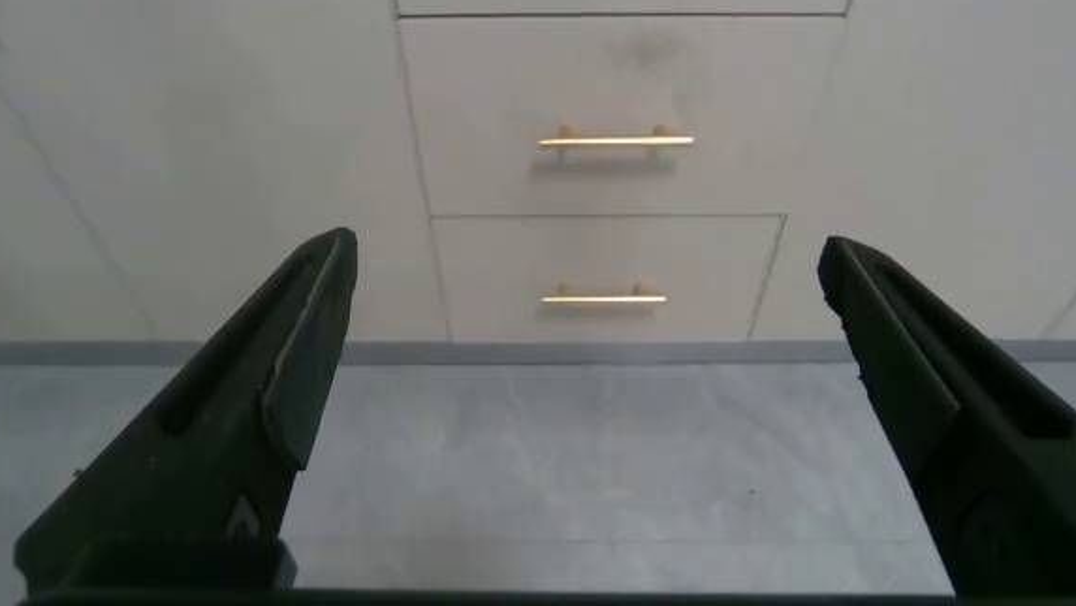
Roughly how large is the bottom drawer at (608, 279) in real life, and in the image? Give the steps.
Real size ≈ 37.8 cm
Edge pixels: (444, 279), (762, 279)
Apparent size = 762 − 444 = 318 px
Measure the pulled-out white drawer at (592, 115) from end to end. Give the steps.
Real size ≈ 38.3 cm
Edge pixels: (416, 115), (813, 115)
Apparent size = 813 − 416 = 397 px
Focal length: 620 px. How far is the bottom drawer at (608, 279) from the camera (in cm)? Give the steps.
Distance = focal length × real size / apparent size = 620 × 37.8 / 318 = 73.7 cm
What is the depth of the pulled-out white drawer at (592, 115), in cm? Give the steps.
Distance = focal length × real size / apparent size = 620 × 38.3 / 397 = 59.8 cm
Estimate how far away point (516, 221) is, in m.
0.674
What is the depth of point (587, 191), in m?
0.648
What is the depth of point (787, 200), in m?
0.658
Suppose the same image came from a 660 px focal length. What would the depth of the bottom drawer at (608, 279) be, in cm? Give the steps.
Distance = focal length × real size / apparent size = 660 × 37.8 / 318 = 78.5 cm
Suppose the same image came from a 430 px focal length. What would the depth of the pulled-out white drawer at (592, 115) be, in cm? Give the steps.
Distance = focal length × real size / apparent size = 430 × 38.3 / 397 = 41.5 cm
